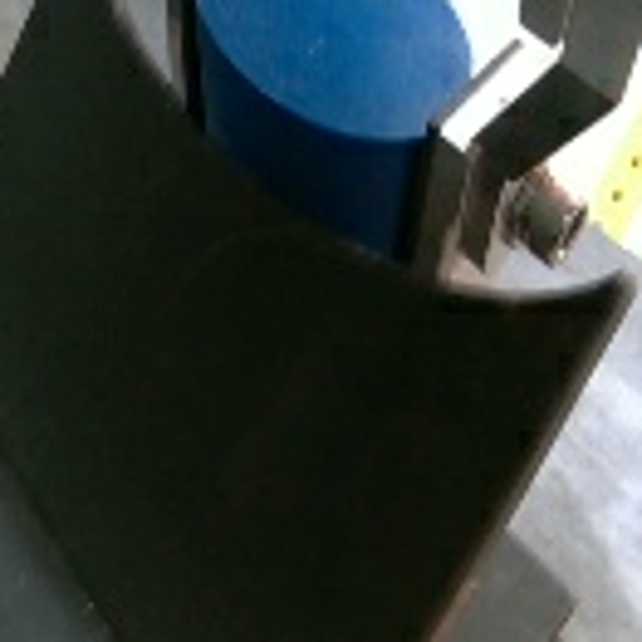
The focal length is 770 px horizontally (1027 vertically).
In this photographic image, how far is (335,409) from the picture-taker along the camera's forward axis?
0.354 feet

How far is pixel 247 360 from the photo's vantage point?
11.5 centimetres

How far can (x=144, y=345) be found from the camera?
4.93 inches

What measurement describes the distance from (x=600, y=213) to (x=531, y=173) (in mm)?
437

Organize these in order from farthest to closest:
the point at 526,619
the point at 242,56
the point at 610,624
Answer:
the point at 610,624, the point at 526,619, the point at 242,56

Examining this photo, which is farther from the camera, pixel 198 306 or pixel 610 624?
pixel 610 624

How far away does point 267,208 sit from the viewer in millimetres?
118

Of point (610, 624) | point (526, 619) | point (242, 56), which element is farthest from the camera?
point (610, 624)

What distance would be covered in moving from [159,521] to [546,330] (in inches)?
2.43

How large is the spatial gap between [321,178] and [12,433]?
6.8 centimetres

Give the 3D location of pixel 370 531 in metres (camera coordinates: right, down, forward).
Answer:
(0.006, 0.021, 0.103)

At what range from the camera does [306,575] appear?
0.348 feet

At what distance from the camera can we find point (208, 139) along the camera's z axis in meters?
0.13

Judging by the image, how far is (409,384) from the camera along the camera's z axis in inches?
4.08

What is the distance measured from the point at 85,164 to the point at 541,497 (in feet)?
0.84

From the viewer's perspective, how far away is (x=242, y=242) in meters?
0.12

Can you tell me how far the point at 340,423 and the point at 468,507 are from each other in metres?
0.02

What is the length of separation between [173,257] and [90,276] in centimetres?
1.9

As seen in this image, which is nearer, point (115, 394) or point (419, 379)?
point (419, 379)

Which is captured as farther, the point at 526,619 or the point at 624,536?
the point at 624,536

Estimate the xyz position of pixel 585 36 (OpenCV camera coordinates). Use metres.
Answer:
(0.032, -0.026, 0.097)

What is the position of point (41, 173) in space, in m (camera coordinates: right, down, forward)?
(-0.053, -0.021, 0.144)

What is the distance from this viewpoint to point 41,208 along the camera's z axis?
0.14 meters
